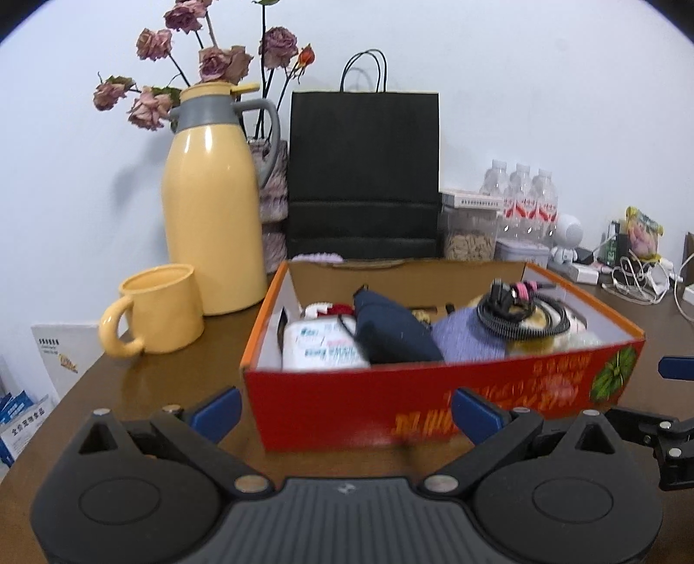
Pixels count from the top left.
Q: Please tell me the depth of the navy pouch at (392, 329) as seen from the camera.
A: About 0.216m
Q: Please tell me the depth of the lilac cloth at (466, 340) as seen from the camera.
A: About 0.252m
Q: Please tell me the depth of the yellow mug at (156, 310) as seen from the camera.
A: About 0.295m
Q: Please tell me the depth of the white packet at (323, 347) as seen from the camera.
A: About 0.236m
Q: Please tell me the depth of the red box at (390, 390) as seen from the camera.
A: About 0.179m
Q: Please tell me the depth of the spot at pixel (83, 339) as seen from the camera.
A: About 0.715m
